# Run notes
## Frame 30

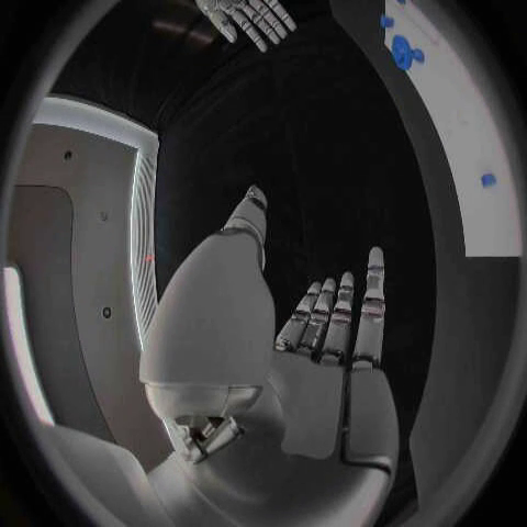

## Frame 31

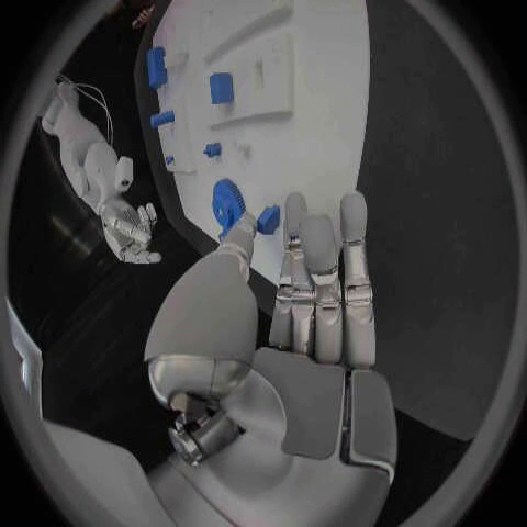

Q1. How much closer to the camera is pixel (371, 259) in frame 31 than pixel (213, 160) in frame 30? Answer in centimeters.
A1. 66.5

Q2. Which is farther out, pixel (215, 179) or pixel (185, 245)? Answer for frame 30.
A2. pixel (185, 245)

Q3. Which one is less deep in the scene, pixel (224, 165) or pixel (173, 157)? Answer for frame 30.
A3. pixel (224, 165)

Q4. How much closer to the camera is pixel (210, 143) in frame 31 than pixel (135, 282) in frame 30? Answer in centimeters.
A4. 85.3

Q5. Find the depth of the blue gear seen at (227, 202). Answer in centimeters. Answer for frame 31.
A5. 16.5

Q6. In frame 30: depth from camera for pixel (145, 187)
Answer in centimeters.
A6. 105.4

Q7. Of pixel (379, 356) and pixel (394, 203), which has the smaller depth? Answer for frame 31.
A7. pixel (394, 203)

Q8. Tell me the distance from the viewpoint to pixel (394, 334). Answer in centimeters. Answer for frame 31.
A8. 11.3

